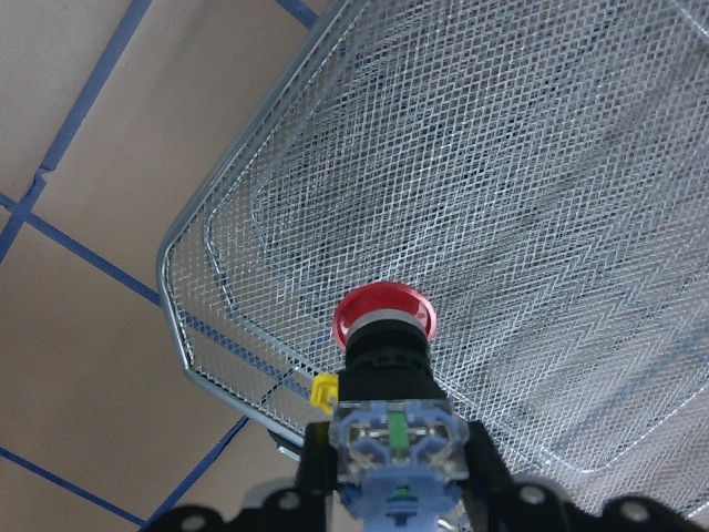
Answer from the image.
(1) Compared with the spot at column 558, row 147, is the button at column 388, row 367 closer to the camera? (Y/N)
Solution: Y
(2) Is the spot at column 113, row 326 nearer to the camera than the spot at column 109, row 140, or the other way round?
Solution: The spot at column 109, row 140
(3) I need to know: is the spot at column 454, row 205 over 0.4 m from the camera? (Y/N)
Solution: N
(4) The spot at column 114, row 245 vs the spot at column 19, row 58: is the first one farther from the camera? (Y/N)
Solution: Y
(5) the depth at the spot at column 154, row 490?
Solution: 0.498 m
(6) Please determine how far apart the button at column 388, row 367 and the spot at column 114, row 245 are.
Solution: 0.300 m
